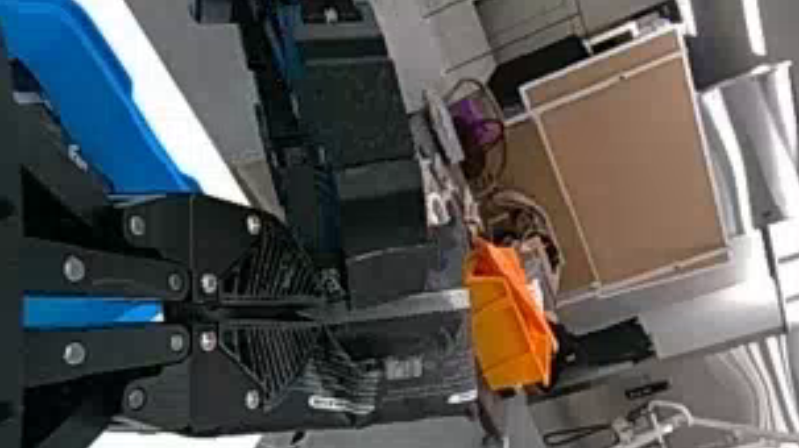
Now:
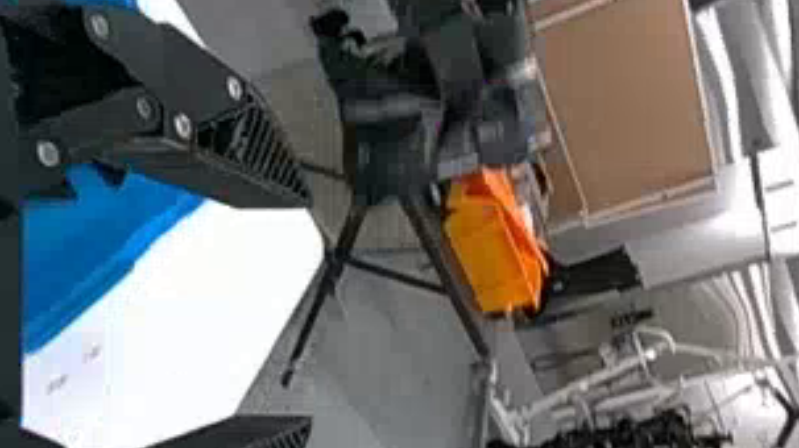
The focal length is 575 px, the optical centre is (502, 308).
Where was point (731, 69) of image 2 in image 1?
[738, 144]
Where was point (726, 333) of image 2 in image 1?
[745, 406]
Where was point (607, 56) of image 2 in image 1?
[616, 134]
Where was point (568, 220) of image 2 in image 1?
[579, 291]
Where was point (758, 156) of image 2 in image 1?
[768, 228]
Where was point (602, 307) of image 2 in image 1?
[616, 378]
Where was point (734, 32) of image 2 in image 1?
[739, 111]
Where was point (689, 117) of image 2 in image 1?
[698, 191]
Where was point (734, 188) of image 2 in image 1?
[747, 259]
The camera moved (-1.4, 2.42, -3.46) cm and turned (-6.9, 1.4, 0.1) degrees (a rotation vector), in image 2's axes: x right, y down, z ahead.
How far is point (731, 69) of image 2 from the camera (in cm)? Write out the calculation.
Same point in image 1: (738, 144)
Lens distortion: small
With the camera's turn undone = (738, 144) rotated by (6.9, -1.4, -0.1) degrees = (731, 68)
Disparity in y = 68 - 69 = -1 px, too small to triangulate
Estimated depth ≈ 402.5 cm
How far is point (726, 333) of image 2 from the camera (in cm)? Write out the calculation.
Same point in image 1: (745, 406)
Lens distortion: small
With the camera's turn undone = (745, 406) rotated by (6.9, -1.4, -0.1) degrees = (726, 335)
Disparity in y = 335 - 333 = 2 px, too small to triangulate
Estimated depth ≈ 541.8 cm
